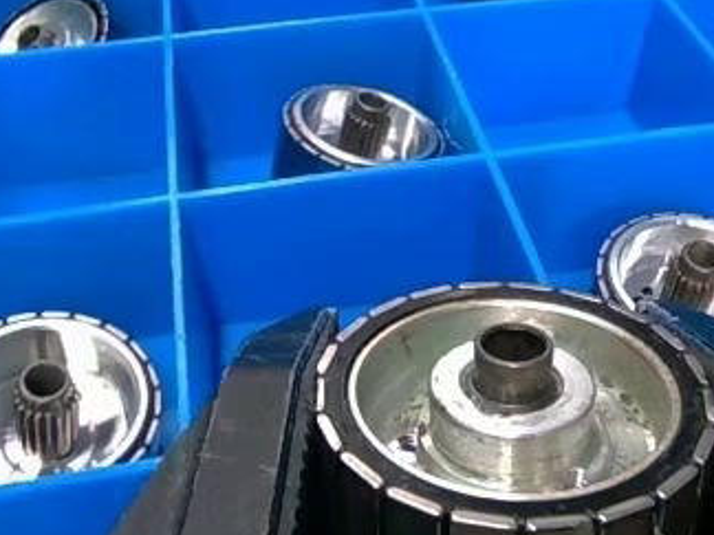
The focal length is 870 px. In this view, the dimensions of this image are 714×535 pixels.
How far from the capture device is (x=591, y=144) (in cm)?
15.4

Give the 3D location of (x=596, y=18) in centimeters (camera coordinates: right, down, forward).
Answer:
(5.2, -5.4, 18.4)

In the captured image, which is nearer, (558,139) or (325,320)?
(325,320)

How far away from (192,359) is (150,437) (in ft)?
0.048

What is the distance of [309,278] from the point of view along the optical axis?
16.0cm

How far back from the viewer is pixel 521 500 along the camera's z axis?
66mm

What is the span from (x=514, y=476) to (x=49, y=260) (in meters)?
0.103

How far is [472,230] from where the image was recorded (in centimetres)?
15.9

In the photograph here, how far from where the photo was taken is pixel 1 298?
5.94 inches

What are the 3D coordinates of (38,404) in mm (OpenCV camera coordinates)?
(-47, 20, 129)

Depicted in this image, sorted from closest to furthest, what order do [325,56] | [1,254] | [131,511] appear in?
1. [131,511]
2. [1,254]
3. [325,56]

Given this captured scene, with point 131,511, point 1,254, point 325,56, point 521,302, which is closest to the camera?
point 131,511

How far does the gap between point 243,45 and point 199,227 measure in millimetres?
46

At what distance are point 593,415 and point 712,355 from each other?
0.049 feet

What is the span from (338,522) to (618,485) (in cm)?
2.3

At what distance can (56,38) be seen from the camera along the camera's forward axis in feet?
0.604

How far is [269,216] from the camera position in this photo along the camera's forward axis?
0.488 ft

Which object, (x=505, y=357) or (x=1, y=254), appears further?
(x=1, y=254)

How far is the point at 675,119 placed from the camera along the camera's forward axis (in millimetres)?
186

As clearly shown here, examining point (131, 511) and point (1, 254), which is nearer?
point (131, 511)

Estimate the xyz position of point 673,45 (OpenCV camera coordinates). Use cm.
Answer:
(6.8, -4.8, 18.3)

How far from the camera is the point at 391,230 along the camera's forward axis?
0.156 meters

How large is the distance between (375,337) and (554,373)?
0.018 metres
